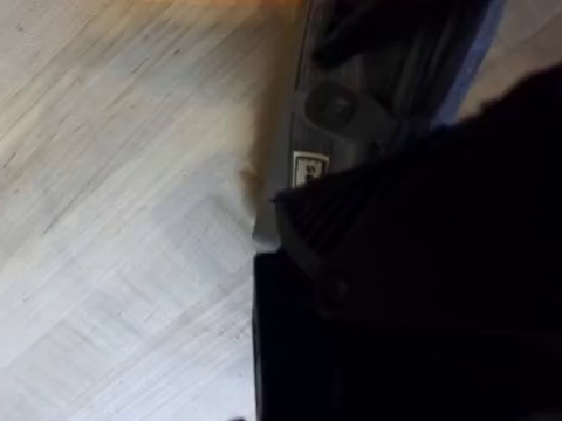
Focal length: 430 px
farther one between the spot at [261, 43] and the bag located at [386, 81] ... spot at [261, 43]
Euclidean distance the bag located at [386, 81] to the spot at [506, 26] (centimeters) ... 12.1
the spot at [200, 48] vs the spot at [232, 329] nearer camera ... spot at [200, 48]
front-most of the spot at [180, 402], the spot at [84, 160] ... spot at [84, 160]
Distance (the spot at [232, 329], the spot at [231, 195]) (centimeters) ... 8.6
